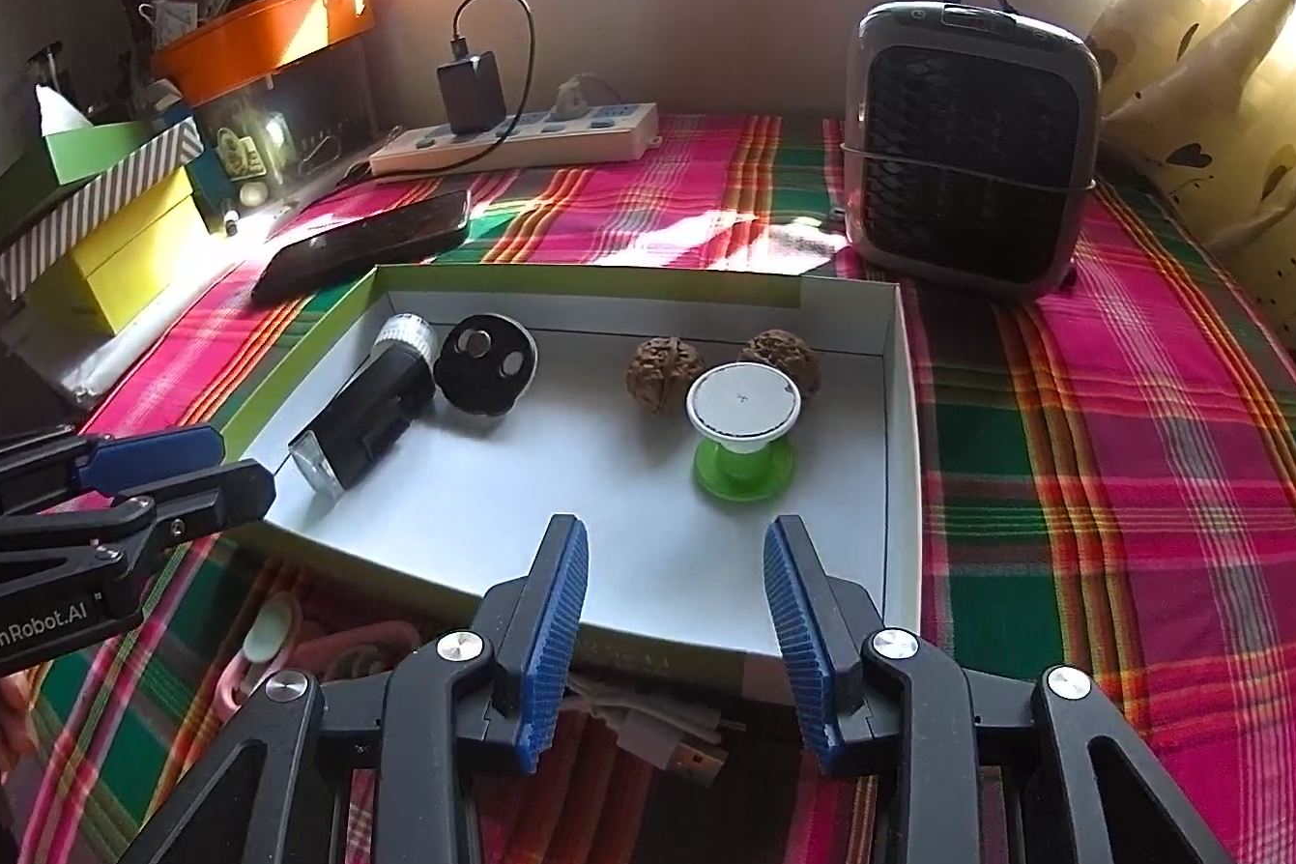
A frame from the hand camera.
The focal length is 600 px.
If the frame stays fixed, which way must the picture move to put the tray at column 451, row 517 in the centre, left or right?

right

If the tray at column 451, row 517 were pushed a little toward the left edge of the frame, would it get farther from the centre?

yes

